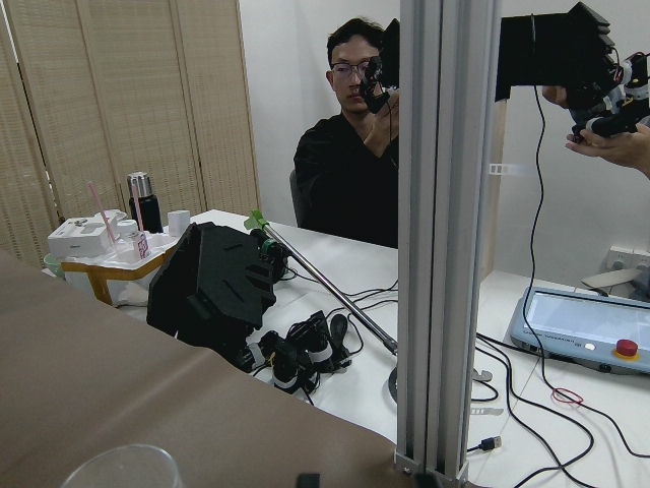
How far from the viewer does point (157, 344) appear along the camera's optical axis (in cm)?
71.7

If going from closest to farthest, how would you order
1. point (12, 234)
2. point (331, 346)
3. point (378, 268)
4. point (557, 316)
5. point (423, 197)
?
point (423, 197)
point (331, 346)
point (557, 316)
point (378, 268)
point (12, 234)

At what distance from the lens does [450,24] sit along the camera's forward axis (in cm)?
30.6

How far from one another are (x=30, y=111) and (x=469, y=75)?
1.65 m

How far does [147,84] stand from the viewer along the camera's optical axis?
2.01 meters

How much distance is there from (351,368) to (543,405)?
11.84 inches

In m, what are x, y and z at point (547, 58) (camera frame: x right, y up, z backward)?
(0.387, 0.321, -0.819)

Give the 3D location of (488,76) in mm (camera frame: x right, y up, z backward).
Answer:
(108, 110, -312)

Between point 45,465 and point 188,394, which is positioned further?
point 188,394

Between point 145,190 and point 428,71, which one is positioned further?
point 145,190

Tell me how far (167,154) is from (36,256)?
73.8cm

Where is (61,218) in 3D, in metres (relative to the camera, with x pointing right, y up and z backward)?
(-0.939, 0.086, -1.665)

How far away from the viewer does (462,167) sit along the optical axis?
13.13 inches

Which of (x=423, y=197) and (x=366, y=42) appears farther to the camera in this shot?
(x=366, y=42)

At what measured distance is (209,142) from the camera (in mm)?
2320

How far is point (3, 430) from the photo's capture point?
56.4 cm

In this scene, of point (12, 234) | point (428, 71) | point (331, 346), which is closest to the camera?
point (428, 71)

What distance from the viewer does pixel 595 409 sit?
683 millimetres

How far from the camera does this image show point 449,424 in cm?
41.9

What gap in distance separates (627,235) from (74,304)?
6.901 feet

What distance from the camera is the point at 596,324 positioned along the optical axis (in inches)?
32.88

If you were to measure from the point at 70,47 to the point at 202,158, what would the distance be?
74.4cm

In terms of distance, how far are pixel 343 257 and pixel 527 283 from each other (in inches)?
17.62
